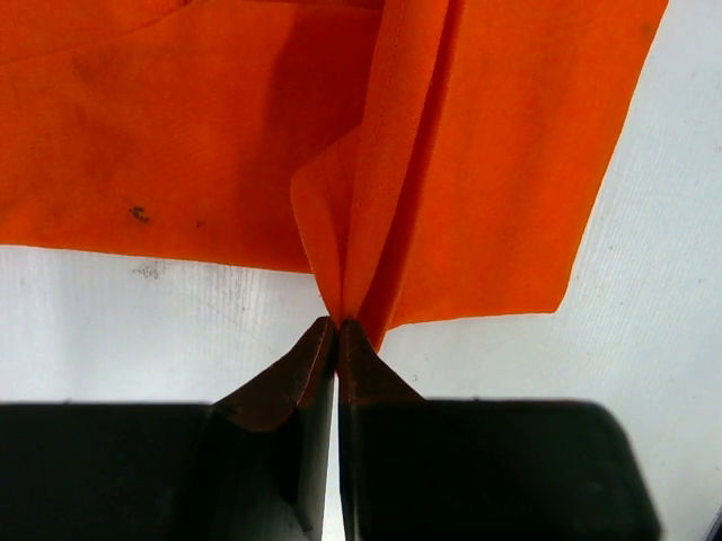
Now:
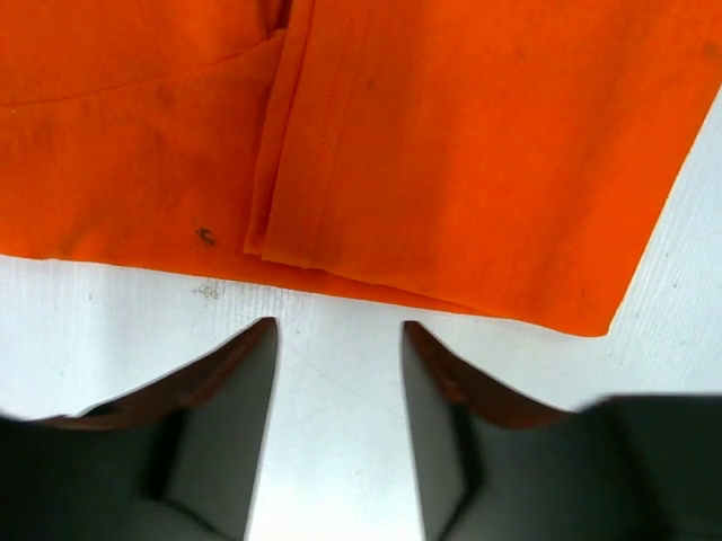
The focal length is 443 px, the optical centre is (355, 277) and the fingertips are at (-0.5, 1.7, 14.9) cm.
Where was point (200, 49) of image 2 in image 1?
[116, 15]
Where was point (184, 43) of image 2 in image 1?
[99, 9]
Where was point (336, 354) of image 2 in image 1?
[283, 329]
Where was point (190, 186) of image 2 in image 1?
[118, 163]
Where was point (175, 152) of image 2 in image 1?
[99, 128]
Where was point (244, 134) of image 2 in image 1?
[171, 108]
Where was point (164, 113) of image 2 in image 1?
[82, 85]
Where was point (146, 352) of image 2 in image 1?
[87, 335]
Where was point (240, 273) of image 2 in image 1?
[179, 251]
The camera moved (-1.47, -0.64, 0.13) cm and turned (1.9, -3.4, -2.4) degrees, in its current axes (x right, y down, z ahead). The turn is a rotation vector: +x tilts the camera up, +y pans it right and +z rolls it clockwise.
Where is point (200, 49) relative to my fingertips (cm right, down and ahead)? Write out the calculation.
Match in image 1: (116, 15)
Lens distortion: small
Corrected for the turn = (116, 15) rotated by (-1.9, 3.4, 2.4) degrees = (163, 33)
Disparity in x = 163 - 200 = -37 px
Pixels from centre = 163 - 355 = -192 px
Depth = (focal length * move right - pixels from centre * move ahead) / disparity = (443 * (-1.47) - (-192) * 0.13) / (-37) = (-651.21 - (-24.96)) / (-37) = -626.25 / (-37) = 16.9 cm
Right of the camera: about -6.0 cm
Down from the camera: about -8.9 cm
From the fingertips = (right, down, depth) - fingertips = (-6.0, -8.9, 16.9) - (-0.5, 1.7, 14.9) = (-5.5, -10.6, 2.0) cm
Between the fingers? no
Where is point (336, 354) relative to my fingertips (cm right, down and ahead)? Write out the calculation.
Match in image 1: (283, 329)
Lens distortion: small
Corrected for the turn = (283, 329) rotated by (-1.9, 3.4, 2.4) degrees = (307, 341)
Disparity in x = 307 - 336 = -29 px
Pixels from centre = 307 - 355 = -48 px
Depth = (focal length * move right - pixels from centre * move ahead) / disparity = (443 * (-1.47) - (-48) * 0.13) / (-29) = (-651.21 - (-6.24)) / (-29) = -644.97 / (-29) = 22.2 cm
Right of the camera = (x - centre x) * depth / focal length = (336 - 355) * 22.2 / 443 = -1.0 cm
Down from the camera = (y - centre y) * depth / focal length = (354 - 277) * 22.2 / 443 = 3.9 cm
From the fingertips = (right, down, depth) - fingertips = (-1.0, 3.9, 22.2) - (-0.5, 1.7, 14.9) = (-0.5, 2.2, 7.3) cm
Between the fingers? no
